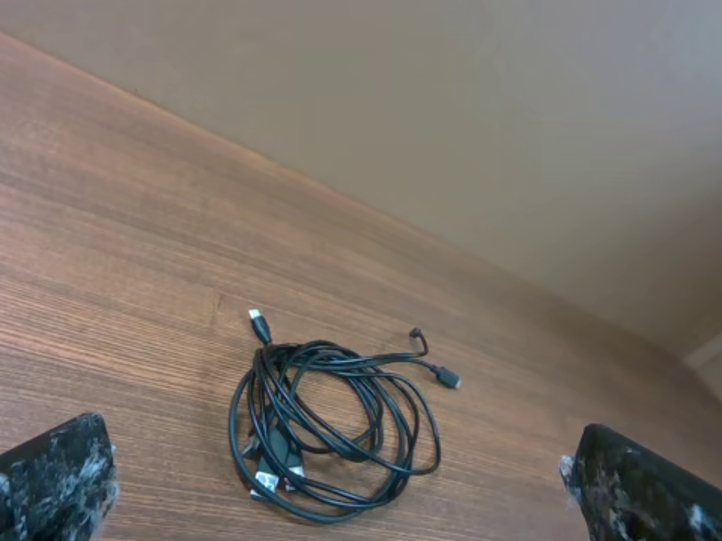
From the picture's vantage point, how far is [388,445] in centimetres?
34.3

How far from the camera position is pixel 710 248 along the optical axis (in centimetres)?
80.2

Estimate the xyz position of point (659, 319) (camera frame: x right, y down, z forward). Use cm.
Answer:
(54.5, 8.9, 89.8)

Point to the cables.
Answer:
(336, 429)

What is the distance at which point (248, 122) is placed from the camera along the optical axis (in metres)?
0.575

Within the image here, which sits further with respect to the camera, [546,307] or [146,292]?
[546,307]

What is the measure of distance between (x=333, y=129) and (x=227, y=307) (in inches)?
12.43

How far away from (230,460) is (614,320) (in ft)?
2.668

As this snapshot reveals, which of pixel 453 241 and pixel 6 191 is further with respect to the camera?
pixel 453 241

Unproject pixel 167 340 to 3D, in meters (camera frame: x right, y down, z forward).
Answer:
(-0.121, 0.044, 0.303)

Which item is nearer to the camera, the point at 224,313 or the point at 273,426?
the point at 273,426

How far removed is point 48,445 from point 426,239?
0.632 meters

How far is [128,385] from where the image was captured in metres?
0.264

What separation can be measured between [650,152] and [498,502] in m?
0.544

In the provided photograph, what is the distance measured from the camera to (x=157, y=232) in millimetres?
376

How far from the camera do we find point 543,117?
62.1cm

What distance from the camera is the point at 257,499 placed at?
256 millimetres

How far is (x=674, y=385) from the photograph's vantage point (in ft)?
2.677
